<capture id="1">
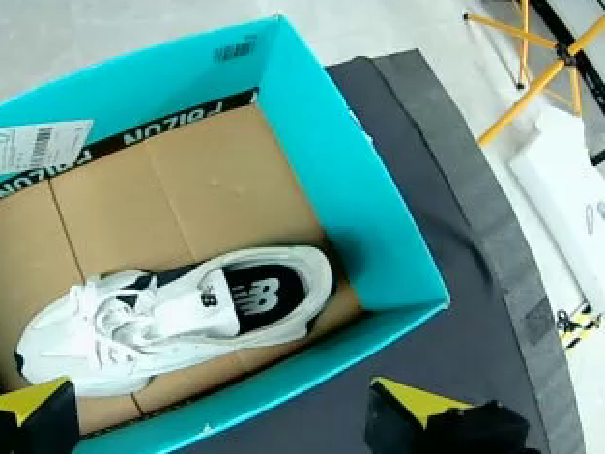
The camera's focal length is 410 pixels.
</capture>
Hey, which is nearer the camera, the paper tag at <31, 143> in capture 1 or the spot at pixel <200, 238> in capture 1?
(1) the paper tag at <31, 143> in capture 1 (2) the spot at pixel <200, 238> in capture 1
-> 1
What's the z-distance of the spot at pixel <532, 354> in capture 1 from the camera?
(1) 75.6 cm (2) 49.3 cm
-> 2
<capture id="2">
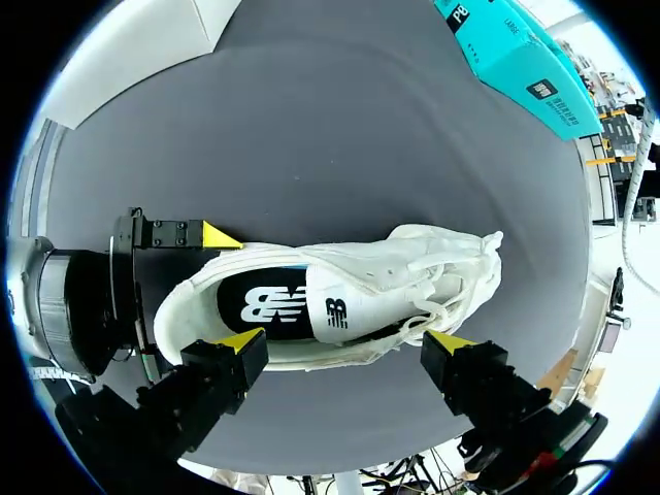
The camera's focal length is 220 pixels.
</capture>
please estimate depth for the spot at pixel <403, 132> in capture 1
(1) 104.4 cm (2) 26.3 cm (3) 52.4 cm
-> 3
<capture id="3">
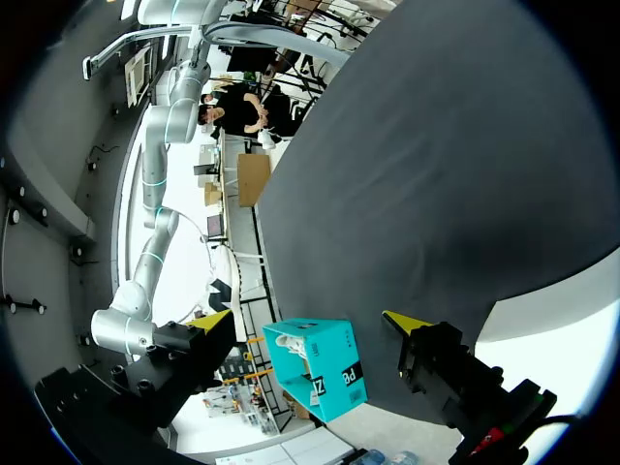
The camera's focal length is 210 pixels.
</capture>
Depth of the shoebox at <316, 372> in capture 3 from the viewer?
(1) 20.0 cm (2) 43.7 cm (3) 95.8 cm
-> 2
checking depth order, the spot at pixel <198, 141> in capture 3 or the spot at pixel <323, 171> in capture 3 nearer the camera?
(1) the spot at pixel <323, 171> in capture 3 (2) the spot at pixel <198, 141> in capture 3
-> 1
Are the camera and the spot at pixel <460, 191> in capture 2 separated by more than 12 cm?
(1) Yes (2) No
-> 1
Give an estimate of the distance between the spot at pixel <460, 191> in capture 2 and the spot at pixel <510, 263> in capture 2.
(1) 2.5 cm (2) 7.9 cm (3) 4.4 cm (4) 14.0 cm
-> 4
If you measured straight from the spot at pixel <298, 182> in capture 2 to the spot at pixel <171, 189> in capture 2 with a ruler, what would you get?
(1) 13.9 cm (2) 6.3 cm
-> 1
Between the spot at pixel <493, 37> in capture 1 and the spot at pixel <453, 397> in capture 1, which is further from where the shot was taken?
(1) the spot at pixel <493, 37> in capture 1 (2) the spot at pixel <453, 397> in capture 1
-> 1
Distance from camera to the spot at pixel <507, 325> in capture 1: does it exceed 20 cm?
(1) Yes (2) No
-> 1
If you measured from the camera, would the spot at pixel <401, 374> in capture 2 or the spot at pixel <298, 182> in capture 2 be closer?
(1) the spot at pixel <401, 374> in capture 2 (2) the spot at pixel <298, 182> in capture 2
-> 2
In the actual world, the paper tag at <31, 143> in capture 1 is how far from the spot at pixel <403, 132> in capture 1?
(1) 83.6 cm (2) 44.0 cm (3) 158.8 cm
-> 2
